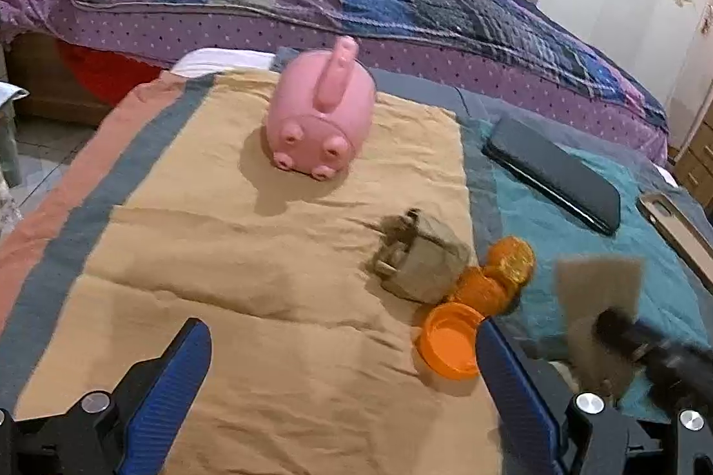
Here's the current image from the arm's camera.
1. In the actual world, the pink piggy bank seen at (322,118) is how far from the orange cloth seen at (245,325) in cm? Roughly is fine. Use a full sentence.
distance from the pink piggy bank seen at (322,118) to the orange cloth seen at (245,325) is roughly 14 cm
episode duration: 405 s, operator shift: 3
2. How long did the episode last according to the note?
405 seconds
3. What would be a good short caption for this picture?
Robot gripper facing a piggy bank and small items
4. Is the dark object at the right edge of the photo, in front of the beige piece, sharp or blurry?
It looks blurry and out of focus.
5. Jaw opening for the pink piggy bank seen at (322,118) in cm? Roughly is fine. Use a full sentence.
The width across the pink piggy bank seen at (322,118) works out to 7 cm.
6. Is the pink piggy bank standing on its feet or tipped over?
It is tipped over, with its feet pointing toward the camera.
